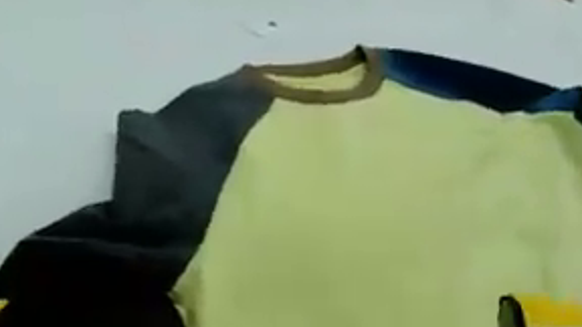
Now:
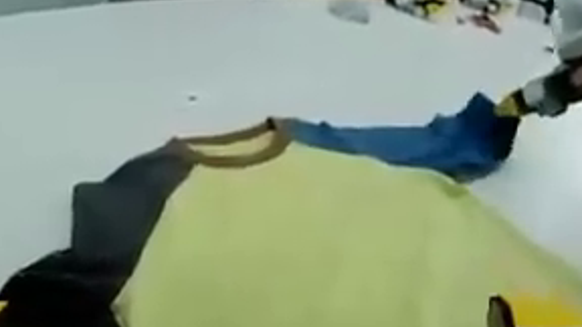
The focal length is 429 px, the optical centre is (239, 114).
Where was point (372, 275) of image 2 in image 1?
[495, 252]
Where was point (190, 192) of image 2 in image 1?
[271, 131]
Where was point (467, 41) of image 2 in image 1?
[542, 6]
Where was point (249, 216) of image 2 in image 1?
[346, 166]
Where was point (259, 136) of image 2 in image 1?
[348, 69]
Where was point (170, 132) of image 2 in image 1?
[241, 60]
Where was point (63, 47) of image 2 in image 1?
out of view
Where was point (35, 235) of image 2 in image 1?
[65, 173]
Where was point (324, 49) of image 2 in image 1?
out of view
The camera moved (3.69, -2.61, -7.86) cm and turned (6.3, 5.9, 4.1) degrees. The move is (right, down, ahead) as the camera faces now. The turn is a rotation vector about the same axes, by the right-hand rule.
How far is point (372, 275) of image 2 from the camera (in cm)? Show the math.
In image 1: (495, 252)
Lens distortion: too large to triangulate
Estimated depth ~ 30.0 cm
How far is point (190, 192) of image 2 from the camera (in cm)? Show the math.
In image 1: (271, 131)
Lens distortion: small
Without the rotation = (271, 131) rotated by (-6.3, -5.9, -4.1) degrees = (230, 178)
Parallax in x = 230 - 190 = 40 px
Pixels from centre = 230 - 239 = -9 px
Depth = (focal length * move right - pixels from centre * move ahead) / parallax = (429 * 3.69 - (-9) * (-7.86)) / 40 = (1583.01 - 70.74) / 40 = 1512.27 / 40 = 37.8 cm
